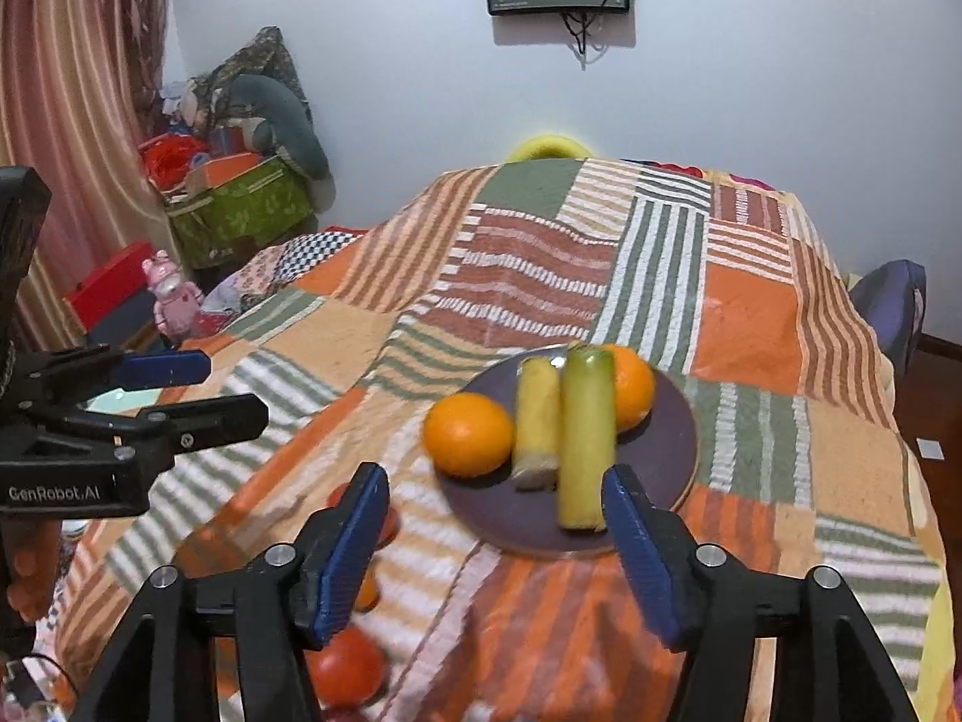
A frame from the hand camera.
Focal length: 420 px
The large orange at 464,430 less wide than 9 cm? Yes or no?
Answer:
Yes
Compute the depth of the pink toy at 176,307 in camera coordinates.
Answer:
Roughly 76.1 cm
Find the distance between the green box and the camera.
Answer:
Roughly 127.0 cm
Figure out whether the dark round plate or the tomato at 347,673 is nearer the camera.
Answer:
The tomato
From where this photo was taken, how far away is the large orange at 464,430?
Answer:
Roughly 27.0 cm
